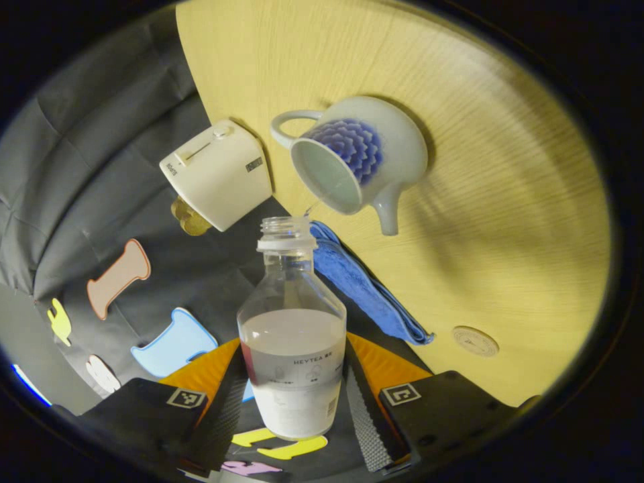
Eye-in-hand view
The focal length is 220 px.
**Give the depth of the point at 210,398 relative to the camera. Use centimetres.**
5.7cm

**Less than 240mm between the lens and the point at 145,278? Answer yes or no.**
no

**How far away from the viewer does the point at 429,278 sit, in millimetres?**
225mm

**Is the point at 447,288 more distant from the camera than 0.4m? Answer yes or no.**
no

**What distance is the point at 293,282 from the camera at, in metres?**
0.104m

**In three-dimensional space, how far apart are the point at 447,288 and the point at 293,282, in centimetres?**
19.0cm

